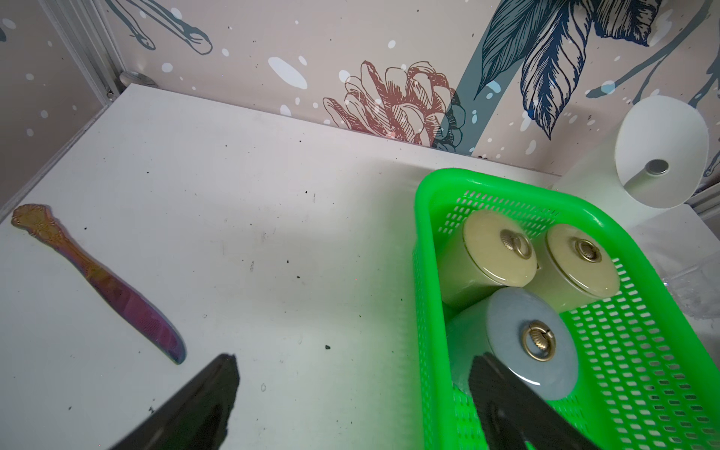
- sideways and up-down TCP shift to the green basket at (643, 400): 27 cm right / 16 cm down
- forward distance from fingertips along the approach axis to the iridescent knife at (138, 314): 11 cm
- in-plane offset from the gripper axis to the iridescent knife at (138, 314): 20 cm left / 9 cm down
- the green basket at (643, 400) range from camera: 23 cm
